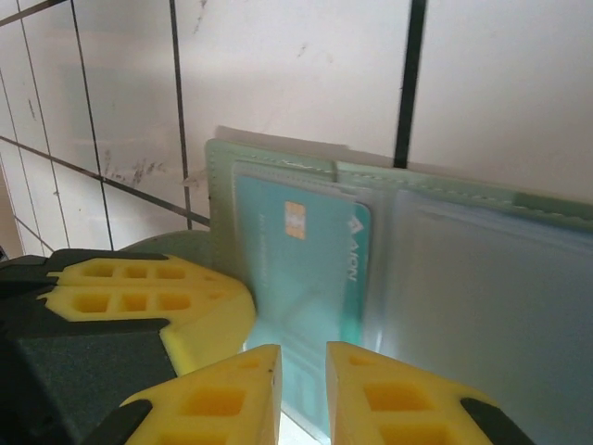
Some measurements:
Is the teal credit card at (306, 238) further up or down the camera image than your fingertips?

up

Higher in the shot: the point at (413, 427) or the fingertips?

the fingertips

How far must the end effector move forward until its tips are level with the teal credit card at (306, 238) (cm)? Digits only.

3.2

